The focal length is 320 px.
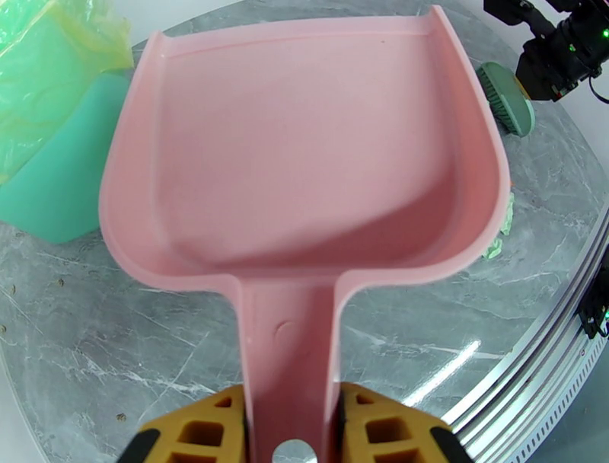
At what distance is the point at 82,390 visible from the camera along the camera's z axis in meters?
0.269

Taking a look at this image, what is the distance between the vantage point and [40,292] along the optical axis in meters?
0.298

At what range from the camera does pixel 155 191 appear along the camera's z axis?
11.9cm

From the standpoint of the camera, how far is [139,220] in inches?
4.25

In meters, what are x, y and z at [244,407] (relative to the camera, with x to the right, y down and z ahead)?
(-0.014, 0.045, 0.076)

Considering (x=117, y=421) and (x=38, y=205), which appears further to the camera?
(x=117, y=421)

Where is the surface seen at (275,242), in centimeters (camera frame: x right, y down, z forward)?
(-0.8, 0.2, 11.5)

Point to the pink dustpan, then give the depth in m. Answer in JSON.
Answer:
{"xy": [304, 152], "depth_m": 0.117}

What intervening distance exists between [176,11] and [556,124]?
28.94 inches

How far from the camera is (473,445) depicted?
270mm

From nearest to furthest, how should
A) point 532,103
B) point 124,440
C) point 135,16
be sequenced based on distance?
point 124,440 < point 135,16 < point 532,103

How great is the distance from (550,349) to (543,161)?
0.296 metres

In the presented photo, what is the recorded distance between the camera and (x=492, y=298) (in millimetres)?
323

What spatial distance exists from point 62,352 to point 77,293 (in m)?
0.079

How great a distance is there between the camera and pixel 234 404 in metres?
0.076

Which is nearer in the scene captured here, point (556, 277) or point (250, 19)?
point (556, 277)

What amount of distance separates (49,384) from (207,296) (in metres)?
0.252

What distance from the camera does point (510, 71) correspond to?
29.6 centimetres
